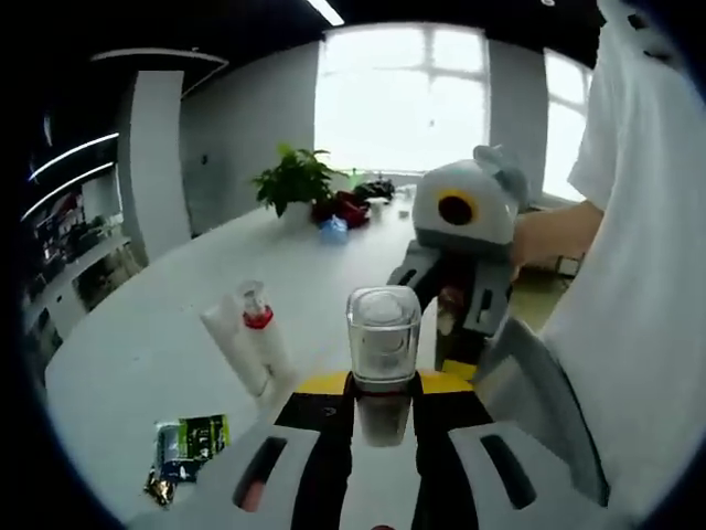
- From this vantage point, how far off is the surface at [501, 177]?
(A) 0.357 m (B) 0.211 m (C) 0.074 m (D) 0.125 m
- (D) 0.125 m
- How far does the camera sit from the surface at [214, 289]?
(A) 0.884 m (B) 0.536 m (C) 0.197 m (D) 0.325 m
- (B) 0.536 m
- Report the depth value at the surface at [503, 301].
(A) 0.040 m (B) 0.021 m (C) 0.075 m (D) 0.139 m
- (D) 0.139 m
- If you stretched a string from the surface at [271, 337] straight to the surface at [214, 289], how long would it be?
(A) 0.407 m (B) 0.240 m (C) 0.141 m
- (A) 0.407 m
- Which is the far one, the surface at [496, 382] or the surface at [271, 337]?
(A) the surface at [271, 337] (B) the surface at [496, 382]
- (A) the surface at [271, 337]
- If I'm looking through this camera, how far away is the surface at [501, 309]?
(A) 0.252 m (B) 0.137 m (C) 0.074 m
- (B) 0.137 m
